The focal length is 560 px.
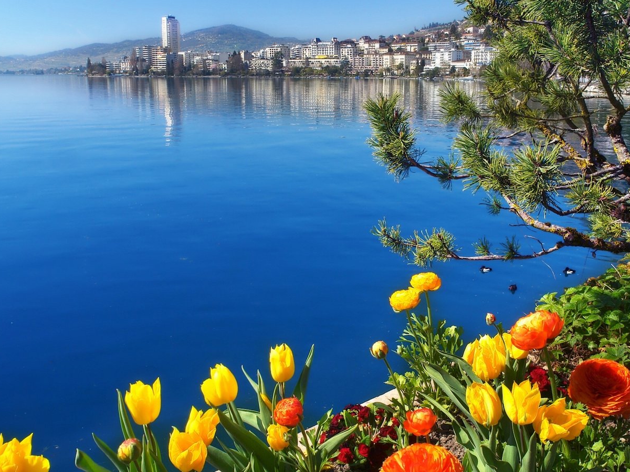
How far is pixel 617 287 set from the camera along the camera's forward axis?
314 cm

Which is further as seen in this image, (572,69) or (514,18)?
(514,18)

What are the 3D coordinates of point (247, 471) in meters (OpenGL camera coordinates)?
(-0.16, -0.55, -1.30)

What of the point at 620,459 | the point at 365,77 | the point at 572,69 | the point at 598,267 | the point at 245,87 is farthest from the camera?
the point at 365,77

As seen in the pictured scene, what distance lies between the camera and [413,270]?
4.71 metres

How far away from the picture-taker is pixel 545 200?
2.07 metres

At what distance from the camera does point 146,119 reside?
1570 cm

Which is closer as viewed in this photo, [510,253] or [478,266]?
[510,253]

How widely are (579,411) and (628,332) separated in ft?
5.72

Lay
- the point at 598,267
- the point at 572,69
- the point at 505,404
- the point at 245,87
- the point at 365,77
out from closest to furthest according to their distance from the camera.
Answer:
the point at 505,404 < the point at 572,69 < the point at 598,267 < the point at 245,87 < the point at 365,77

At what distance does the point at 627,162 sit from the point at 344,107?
58.4ft

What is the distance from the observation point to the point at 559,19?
2082mm

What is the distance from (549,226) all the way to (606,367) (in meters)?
1.52

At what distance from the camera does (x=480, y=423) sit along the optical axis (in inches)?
45.3

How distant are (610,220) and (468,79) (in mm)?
63773

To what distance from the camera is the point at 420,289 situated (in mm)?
1680

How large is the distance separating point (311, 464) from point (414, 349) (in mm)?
918

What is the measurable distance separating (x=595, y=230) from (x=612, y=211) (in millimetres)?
172

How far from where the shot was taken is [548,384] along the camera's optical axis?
2.03 metres

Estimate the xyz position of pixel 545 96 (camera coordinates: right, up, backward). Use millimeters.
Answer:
(1157, 703, -2747)

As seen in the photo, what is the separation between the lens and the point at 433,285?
65.5 inches

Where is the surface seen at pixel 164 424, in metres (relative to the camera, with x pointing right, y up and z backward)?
(-0.71, -0.90, -2.68)
